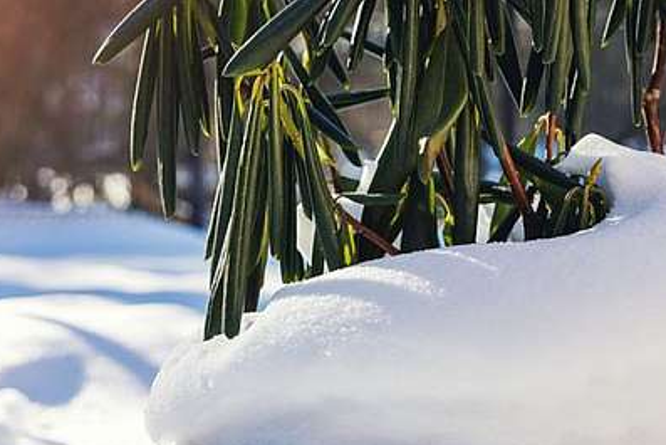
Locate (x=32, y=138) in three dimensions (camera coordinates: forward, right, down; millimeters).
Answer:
(6687, -1646, -463)

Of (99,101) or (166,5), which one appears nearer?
(166,5)

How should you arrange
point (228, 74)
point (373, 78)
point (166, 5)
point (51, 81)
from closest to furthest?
point (228, 74), point (166, 5), point (51, 81), point (373, 78)

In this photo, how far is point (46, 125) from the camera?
6688 millimetres

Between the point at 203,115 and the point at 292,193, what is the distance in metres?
0.15

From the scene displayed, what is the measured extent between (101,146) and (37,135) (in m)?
0.35

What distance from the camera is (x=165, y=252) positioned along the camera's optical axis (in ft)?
14.6

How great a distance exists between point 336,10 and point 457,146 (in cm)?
23

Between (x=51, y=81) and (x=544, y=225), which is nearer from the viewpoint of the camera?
(x=544, y=225)

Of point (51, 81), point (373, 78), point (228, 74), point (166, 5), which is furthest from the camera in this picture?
point (373, 78)

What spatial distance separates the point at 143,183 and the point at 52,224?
0.94 m

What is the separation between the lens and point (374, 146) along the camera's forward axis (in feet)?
25.3

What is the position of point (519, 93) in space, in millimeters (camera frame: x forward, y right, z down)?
(1370, 214, -148)

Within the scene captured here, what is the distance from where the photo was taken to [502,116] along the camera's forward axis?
6.17 metres

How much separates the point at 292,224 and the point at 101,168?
564 cm

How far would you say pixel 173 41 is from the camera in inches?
49.0

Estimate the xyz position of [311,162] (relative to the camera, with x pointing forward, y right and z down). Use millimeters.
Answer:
(1153, -21, -58)

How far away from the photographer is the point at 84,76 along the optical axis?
6709 millimetres

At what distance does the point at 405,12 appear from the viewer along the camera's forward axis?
1.13m

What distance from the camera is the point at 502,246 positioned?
105 cm

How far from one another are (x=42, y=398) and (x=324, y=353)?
58.8 inches

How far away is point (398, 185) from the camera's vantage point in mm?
1167
